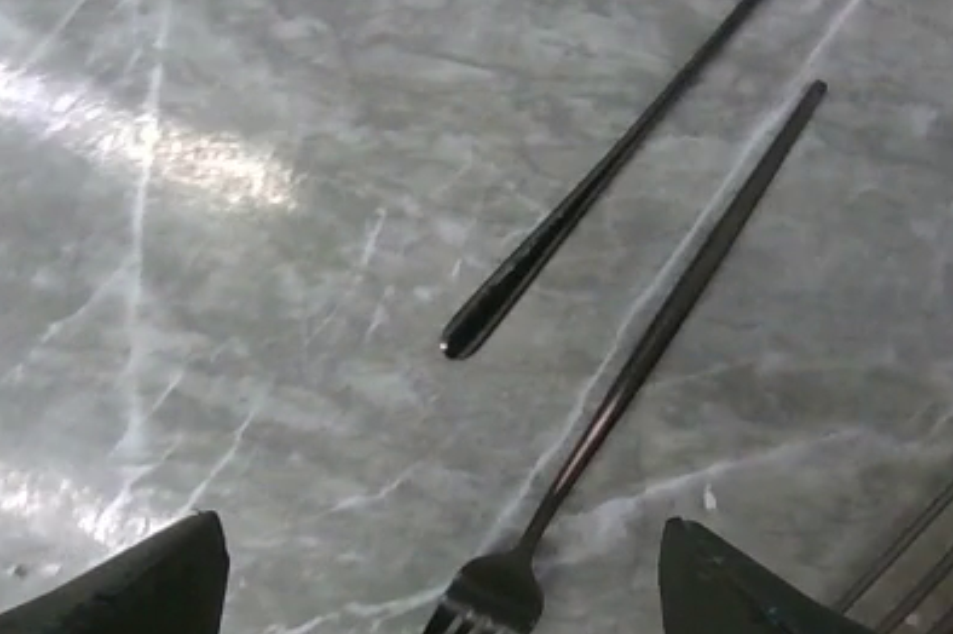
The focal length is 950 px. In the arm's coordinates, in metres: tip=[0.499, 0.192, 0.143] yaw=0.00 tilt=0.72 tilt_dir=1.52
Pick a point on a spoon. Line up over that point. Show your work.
Spoon: at (647, 127)
Going straight down, the gripper lands at: (438, 419)
Offset right in the image ~ 0.058 m
Offset up in the image ~ 0.082 m
Image right, in the arm's axes = (cos(yaw), sin(yaw)) = (cos(0.00), sin(0.00)) = (1.000, 0.000)
Image up, in the arm's axes = (-sin(yaw), cos(yaw)) = (0.000, 1.000)
Move = offset right * image right + offset up * image up = 0.058 * (1.000, 0.000) + 0.082 * (0.000, 1.000) = (0.058, 0.082) m
New position = tip + move = (0.499, 0.192) + (0.058, 0.082) = (0.557, 0.274) m
Length of the move = sqrt(0.058**2 + 0.082**2) = 0.100 m
Lined up before the move (within 0.02 m)? 0.100 >= 0.02, so no
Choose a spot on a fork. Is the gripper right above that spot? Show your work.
Fork: at (647, 359)
Going straight down, the gripper lands at: (438, 419)
Offset right in the image ~ 0.059 m
Offset up in the image ~ 0.018 m
Image right, in the arm's axes = (cos(yaw), sin(yaw)) = (cos(0.00), sin(0.00)) = (1.000, 0.000)
Image up, in the arm's axes = (-sin(yaw), cos(yaw)) = (0.000, 1.000)
Move = offset right * image right + offset up * image up = 0.059 * (1.000, 0.000) + 0.018 * (0.000, 1.000) = (0.059, 0.018) m
New position = tip + move = (0.499, 0.192) + (0.059, 0.018) = (0.558, 0.210) m
Length of the move = sqrt(0.059**2 + 0.018**2) = 0.062 m
Lined up (within 0.02 m)? 0.062 >= 0.02, so no
